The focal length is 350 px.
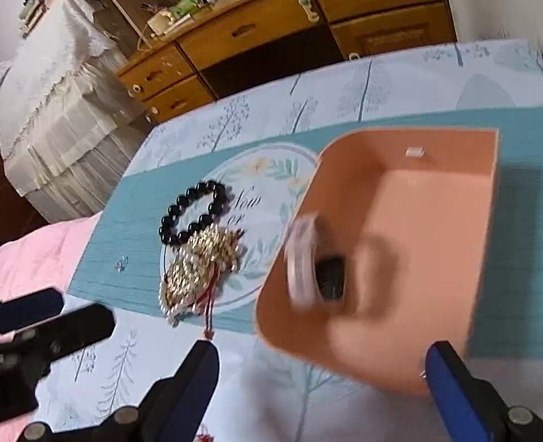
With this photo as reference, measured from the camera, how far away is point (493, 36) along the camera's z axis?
46.7cm

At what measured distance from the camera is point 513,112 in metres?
0.25

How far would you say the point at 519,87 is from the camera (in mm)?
264

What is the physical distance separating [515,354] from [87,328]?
0.755 ft

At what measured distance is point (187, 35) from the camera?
1.02m

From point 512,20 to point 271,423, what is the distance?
639 mm

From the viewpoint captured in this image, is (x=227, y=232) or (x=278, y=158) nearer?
(x=227, y=232)

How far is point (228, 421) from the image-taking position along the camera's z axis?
223 mm

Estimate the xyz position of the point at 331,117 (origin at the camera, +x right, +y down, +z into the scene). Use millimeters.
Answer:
(65, -117, 374)

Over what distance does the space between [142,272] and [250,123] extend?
23.7cm

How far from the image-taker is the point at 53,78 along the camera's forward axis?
130.9cm

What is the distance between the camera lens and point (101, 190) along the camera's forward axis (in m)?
1.72

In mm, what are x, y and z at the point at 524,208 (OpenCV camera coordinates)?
(179, -14, 199)

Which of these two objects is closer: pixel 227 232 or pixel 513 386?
pixel 513 386

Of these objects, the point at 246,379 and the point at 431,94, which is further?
the point at 431,94

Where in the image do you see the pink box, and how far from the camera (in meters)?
(411, 254), 0.226 meters

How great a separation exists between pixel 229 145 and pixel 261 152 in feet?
0.23

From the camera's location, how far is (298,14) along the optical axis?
880 mm
